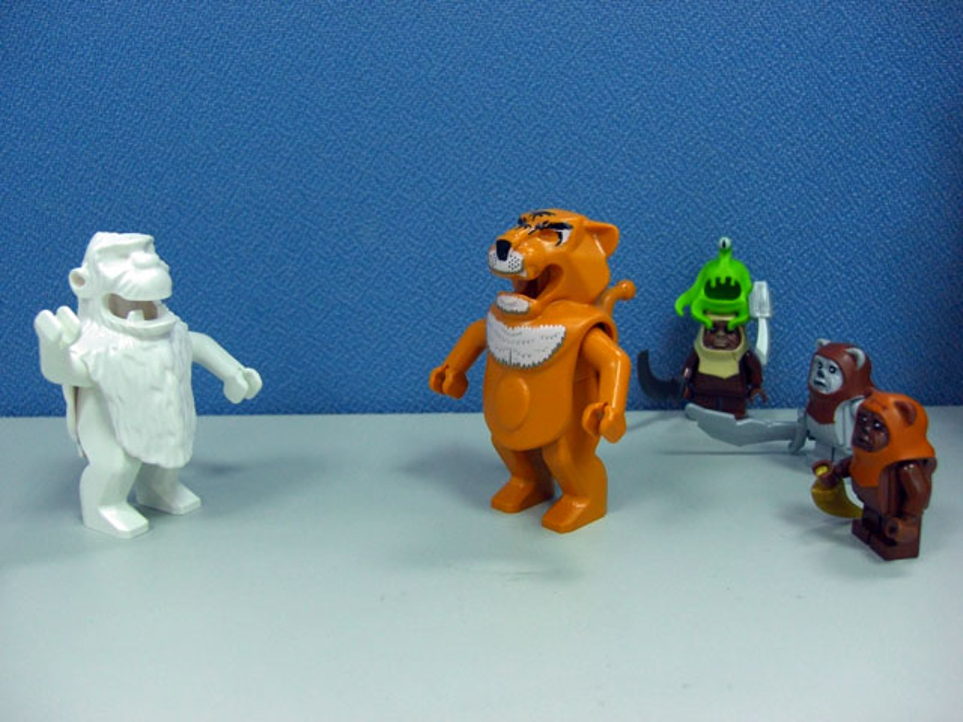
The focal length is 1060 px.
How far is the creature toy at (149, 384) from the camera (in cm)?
25.1
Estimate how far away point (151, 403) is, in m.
0.234
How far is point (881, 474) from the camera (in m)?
0.226
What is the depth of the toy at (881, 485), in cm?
23.7
